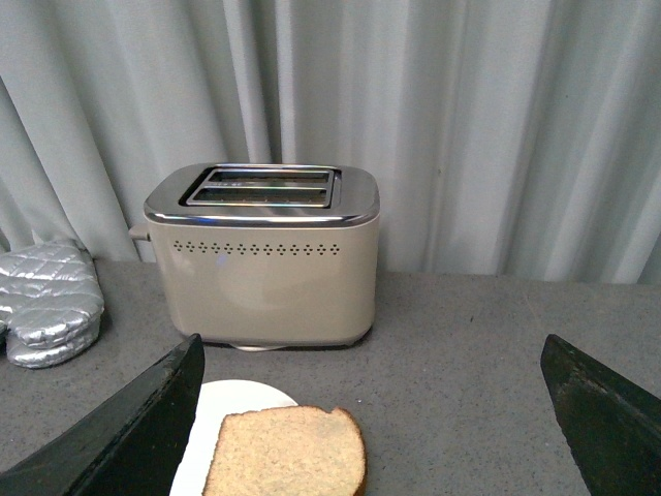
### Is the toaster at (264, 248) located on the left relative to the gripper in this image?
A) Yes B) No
A

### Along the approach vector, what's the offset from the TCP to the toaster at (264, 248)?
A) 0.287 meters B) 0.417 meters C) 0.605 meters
A

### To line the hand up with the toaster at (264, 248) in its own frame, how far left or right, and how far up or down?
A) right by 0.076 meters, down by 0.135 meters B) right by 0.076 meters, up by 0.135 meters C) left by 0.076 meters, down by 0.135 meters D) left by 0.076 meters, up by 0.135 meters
C

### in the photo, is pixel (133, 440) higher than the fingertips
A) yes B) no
B

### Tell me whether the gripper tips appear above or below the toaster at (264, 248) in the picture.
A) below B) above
A

